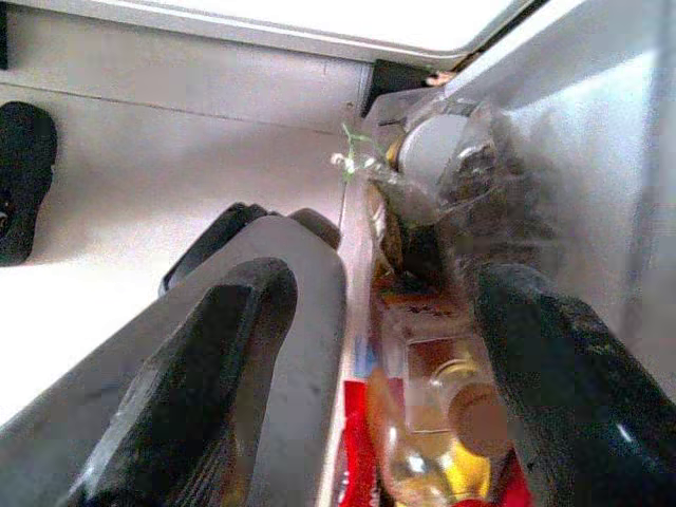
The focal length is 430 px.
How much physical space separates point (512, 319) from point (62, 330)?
63.1 cm

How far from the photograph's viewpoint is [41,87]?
53.0cm

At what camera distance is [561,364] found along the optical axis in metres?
0.066

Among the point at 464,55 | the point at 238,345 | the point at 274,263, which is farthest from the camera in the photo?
the point at 464,55

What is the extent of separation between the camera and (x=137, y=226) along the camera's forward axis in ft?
1.843

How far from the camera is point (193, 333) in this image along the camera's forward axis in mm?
68

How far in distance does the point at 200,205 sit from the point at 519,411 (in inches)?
21.42

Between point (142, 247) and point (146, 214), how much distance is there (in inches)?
1.72

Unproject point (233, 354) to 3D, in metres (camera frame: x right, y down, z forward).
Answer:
(-0.016, 0.016, 0.065)

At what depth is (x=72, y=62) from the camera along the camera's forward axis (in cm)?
53.0

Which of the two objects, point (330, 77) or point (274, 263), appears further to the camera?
point (330, 77)

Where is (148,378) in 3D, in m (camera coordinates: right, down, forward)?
(-0.027, 0.019, 0.062)

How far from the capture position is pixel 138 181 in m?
0.556

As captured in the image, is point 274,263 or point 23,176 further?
point 23,176

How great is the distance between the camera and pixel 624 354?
0.065 meters

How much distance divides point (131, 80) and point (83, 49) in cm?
6.5

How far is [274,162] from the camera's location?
0.571 metres
